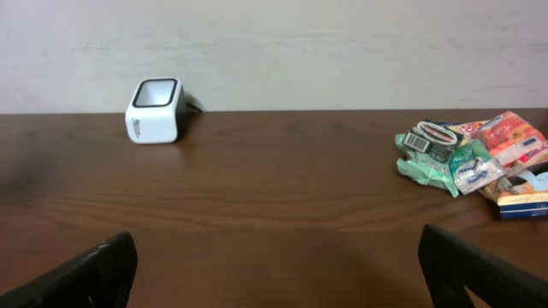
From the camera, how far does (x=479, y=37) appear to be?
540 millimetres

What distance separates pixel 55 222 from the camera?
1.129 ft

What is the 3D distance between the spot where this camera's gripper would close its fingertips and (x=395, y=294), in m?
0.217

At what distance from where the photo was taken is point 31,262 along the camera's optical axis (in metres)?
0.294

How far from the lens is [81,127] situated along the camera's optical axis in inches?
22.60

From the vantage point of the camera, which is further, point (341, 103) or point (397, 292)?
point (341, 103)

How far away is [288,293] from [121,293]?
0.668 ft

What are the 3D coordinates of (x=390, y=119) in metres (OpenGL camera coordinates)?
(0.246, 0.069, -0.572)

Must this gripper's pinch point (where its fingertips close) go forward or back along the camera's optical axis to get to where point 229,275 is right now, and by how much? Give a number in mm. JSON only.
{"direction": "forward", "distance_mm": 180}

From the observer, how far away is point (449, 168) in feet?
1.253

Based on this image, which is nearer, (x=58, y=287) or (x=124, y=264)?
(x=58, y=287)

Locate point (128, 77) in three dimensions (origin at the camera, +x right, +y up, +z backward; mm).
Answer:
(-307, 161, -591)

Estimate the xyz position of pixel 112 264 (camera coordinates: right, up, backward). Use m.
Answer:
(-0.046, -0.033, -0.080)

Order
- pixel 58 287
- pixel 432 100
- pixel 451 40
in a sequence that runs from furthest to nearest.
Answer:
pixel 432 100
pixel 451 40
pixel 58 287

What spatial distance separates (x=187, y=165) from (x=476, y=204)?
408mm

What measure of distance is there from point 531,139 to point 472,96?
0.980 feet

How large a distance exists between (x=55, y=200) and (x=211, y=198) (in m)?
0.217

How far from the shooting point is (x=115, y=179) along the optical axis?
1.370 feet

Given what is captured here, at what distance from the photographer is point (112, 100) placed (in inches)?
24.45

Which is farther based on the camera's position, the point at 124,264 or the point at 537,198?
the point at 537,198

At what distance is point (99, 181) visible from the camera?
1.353 ft

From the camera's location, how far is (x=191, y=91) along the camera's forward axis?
1.971ft

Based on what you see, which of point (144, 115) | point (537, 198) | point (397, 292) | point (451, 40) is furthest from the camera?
point (451, 40)

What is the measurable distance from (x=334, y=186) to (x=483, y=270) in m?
0.323

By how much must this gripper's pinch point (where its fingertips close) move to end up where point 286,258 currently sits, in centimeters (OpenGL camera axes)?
(1.6, -7.6, -19.5)

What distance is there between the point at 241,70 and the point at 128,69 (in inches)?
9.37

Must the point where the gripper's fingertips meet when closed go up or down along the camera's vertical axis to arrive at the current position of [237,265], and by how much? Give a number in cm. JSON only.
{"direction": "down", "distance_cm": 8.1}
